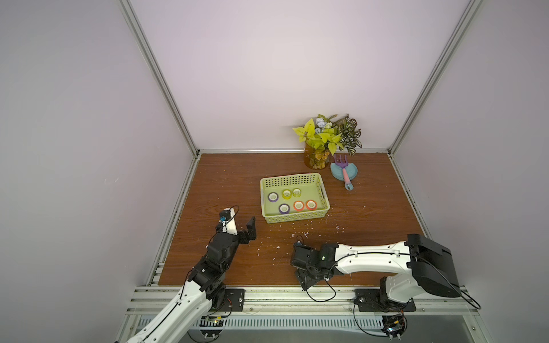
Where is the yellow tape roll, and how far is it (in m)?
(286, 193), 1.033 m
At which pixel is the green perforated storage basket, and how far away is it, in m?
(283, 199), 1.020 m
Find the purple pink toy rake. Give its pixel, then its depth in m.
(344, 163), 1.166 m
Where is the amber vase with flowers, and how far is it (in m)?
(321, 136), 0.935 m
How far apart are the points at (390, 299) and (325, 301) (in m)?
0.19
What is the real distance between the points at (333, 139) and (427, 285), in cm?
64.6
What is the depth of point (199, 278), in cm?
59.4
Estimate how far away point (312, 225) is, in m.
0.94
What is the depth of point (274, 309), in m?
0.74
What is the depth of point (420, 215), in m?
1.02
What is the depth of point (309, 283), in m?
0.69
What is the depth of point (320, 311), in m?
0.74
